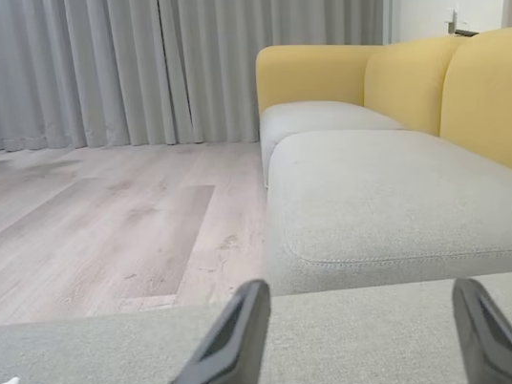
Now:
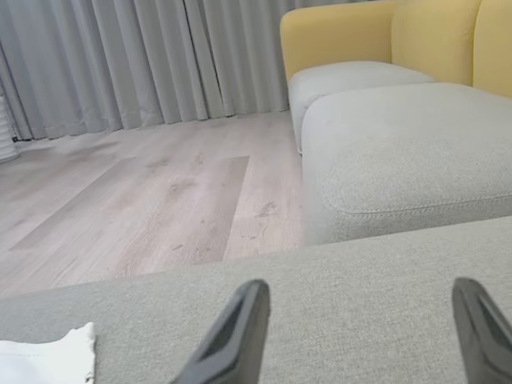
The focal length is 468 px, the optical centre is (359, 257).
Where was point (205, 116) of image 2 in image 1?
[174, 140]
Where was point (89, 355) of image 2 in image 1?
out of view
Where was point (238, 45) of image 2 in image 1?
[213, 74]
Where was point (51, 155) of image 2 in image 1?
[6, 168]
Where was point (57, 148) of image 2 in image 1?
[14, 162]
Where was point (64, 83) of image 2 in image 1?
[29, 96]
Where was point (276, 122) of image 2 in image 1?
[245, 153]
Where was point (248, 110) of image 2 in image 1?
[218, 138]
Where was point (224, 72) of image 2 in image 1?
[196, 99]
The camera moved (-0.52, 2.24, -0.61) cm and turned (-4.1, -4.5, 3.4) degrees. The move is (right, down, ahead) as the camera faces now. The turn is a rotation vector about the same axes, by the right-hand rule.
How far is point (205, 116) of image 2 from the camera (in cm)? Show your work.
In image 1: (174, 140)
Lens distortion: small
Corrected for the turn = (174, 140) rotated by (4.1, 4.5, -3.4) degrees = (205, 118)
Shift in y = 118 - 116 = 2 px, too small to triangulate
Estimated depth: about 348.7 cm
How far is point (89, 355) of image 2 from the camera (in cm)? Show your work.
In image 1: out of view, so can't triangulate
Estimated depth: about 29.2 cm
